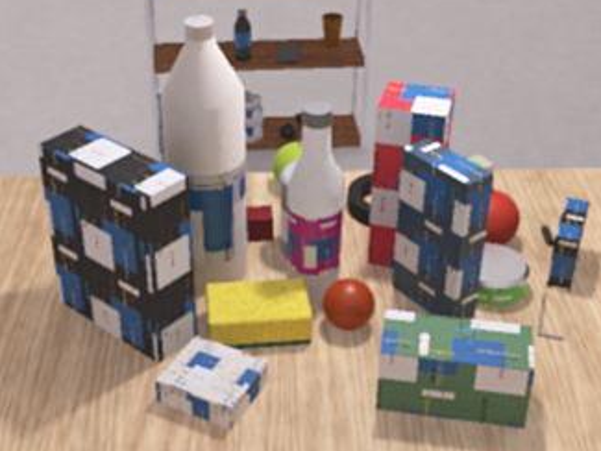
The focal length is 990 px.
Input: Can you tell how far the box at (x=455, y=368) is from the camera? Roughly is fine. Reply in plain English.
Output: 932 mm or so.
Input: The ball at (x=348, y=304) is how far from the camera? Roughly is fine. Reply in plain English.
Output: 1042 mm from the camera.
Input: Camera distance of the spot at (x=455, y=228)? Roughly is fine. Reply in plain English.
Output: 1020 mm or so.
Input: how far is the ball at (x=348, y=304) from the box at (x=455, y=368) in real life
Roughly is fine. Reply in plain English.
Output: Just about 154 mm.
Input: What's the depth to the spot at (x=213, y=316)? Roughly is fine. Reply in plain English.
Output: The spot at (x=213, y=316) sits about 1033 mm away.
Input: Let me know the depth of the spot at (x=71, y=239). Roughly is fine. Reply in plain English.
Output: The spot at (x=71, y=239) sits about 1036 mm away.
